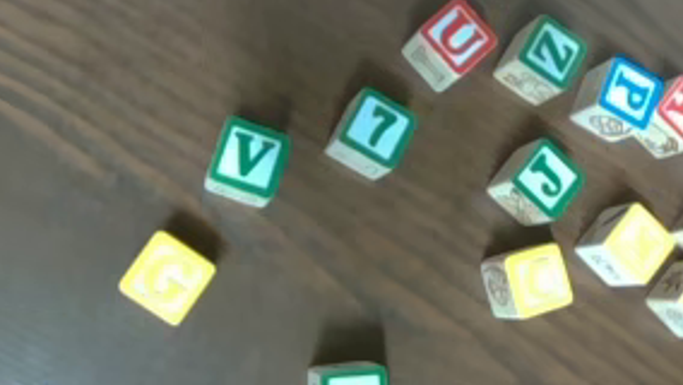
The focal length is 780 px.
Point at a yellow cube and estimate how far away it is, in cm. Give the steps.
Location: (167, 280)
Endpoints: (138, 258), (196, 297)
Apparent size = √((196 - 138)² + (297 - 258)²) = 70 px
Actual size ≈ 2.9 cm
Distance = focal length × actual size / apparent size = 780 × 2.9 / 70 = 32.3 cm
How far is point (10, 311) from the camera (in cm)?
34.3
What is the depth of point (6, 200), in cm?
34.9
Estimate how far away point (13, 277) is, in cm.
34.5
